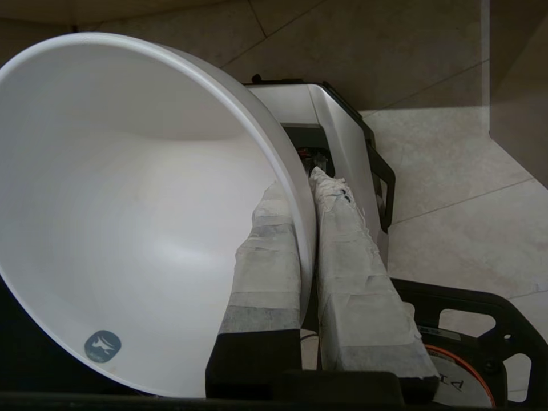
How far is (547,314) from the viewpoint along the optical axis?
1.062m

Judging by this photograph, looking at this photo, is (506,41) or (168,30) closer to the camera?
(506,41)

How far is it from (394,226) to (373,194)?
27.5 centimetres

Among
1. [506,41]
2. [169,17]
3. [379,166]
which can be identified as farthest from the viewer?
[169,17]

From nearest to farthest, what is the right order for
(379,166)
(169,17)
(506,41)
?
(506,41) < (379,166) < (169,17)

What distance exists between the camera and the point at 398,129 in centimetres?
101.5

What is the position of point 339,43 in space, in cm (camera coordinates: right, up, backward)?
(17.5, 43.0, -97.6)

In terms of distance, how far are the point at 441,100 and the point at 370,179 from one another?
31.1cm

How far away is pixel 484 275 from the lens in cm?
107.8

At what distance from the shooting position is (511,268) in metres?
1.047

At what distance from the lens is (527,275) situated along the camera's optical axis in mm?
1040

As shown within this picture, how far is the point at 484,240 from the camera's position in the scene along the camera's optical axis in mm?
1042

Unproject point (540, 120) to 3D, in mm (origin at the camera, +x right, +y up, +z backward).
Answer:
(391, 124, -534)

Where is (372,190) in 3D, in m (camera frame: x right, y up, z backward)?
(0.236, 0.035, -0.881)

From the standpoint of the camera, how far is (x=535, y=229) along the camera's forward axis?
991 millimetres

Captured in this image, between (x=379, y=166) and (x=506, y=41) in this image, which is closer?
(x=506, y=41)

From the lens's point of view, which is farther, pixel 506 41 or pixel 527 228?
pixel 527 228

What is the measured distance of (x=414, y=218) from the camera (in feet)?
3.567

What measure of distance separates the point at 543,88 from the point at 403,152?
1.711 ft

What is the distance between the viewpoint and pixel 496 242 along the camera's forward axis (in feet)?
3.394

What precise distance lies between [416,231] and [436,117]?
0.336 meters

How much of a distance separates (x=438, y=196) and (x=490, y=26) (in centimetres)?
44.0

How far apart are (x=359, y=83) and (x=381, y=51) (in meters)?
0.095
